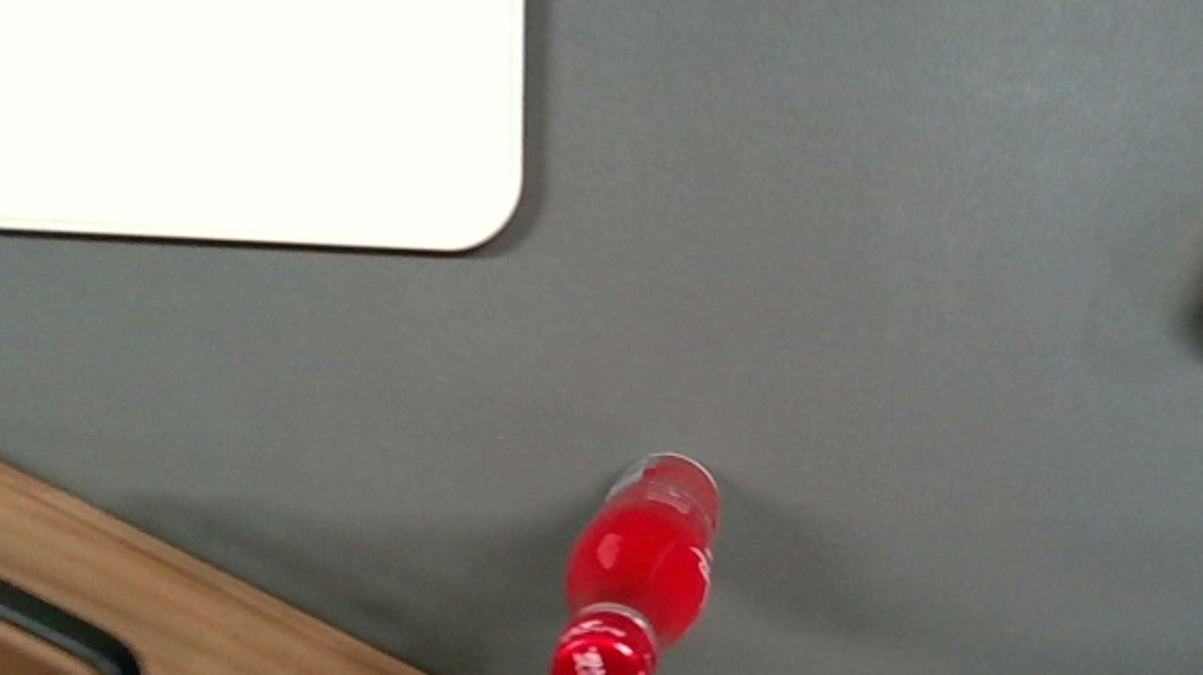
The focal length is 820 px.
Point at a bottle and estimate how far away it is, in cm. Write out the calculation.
Pixel: (635, 586)
Opposite edges: (567, 577), (704, 598)
Size in the image = √((704 - 567)² + (598 - 577)²) = 139 px
Actual size ≈ 4.9 cm
Depth = focal length · actual size / size in the image = 820 · 4.9 / 139 = 28.9 cm
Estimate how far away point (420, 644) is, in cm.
42.1
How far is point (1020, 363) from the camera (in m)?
0.383
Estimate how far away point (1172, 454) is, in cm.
38.9
